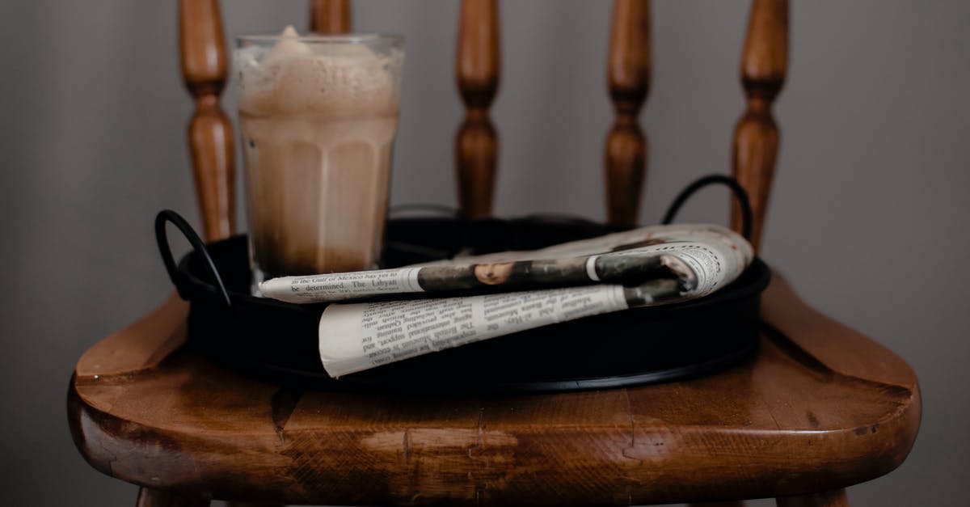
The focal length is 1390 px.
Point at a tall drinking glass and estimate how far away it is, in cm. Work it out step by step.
Pixel: (317, 148)
Endpoints: (309, 274), (323, 37)
Span in the image = √((323 − 309)² + (274 − 37)²) = 237 px
Physical span ≈ 13.6 cm
Distance from the camera = focal length × physical span ÷ span in the image = 1390 × 13.6 ÷ 237 = 79.8 cm
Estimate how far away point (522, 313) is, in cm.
64.9
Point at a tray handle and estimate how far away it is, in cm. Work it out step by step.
Pixel: (195, 246)
Endpoints: (158, 212), (226, 307)
Span in the image = √((226 − 158)² + (307 − 212)²) = 117 px
Physical span ≈ 6.4 cm
Distance from the camera = focal length × physical span ÷ span in the image = 1390 × 6.4 ÷ 117 = 76.0 cm
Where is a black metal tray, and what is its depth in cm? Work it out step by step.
Pixel: (471, 365)
Endpoints: (190, 310), (752, 335)
Span in the image = √((752 − 190)² + (335 − 310)²) = 563 px
Physical span ≈ 28.6 cm
Distance from the camera = focal length × physical span ÷ span in the image = 1390 × 28.6 ÷ 563 = 70.6 cm
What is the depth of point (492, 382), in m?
0.684
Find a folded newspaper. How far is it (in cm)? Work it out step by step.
Pixel: (508, 290)
Endpoints: (263, 294), (752, 251)
Span in the image = √((752 − 263)² + (294 − 251)²) = 491 px
Physical span ≈ 23.4 cm
Distance from the camera = focal length × physical span ÷ span in the image = 1390 × 23.4 ÷ 491 = 66.2 cm
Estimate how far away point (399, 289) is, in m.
0.669
